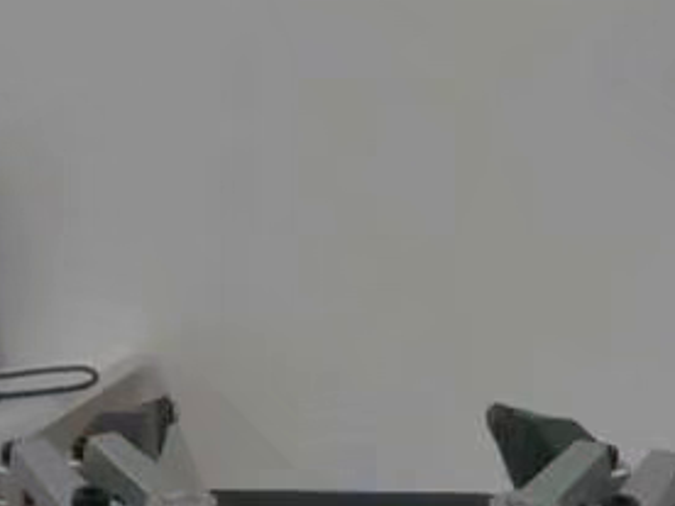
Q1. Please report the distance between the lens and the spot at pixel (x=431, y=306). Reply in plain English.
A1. 75.2 cm or so.

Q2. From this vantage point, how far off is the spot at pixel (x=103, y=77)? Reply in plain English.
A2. It's 79.4 cm away.

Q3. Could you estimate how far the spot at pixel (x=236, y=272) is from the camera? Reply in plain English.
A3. Close to 77.9 cm.

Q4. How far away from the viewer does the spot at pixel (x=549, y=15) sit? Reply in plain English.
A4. I'd say 73.1 cm.

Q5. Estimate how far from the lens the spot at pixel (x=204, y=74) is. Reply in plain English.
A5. About 77.9 cm from the camera.

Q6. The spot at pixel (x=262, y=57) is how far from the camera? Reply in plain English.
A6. Roughly 77.0 cm.

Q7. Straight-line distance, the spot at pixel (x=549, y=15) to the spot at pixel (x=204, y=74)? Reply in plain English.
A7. It comes to 32.7 cm.

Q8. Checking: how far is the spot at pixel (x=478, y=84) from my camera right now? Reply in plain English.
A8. The depth is 74.1 cm.

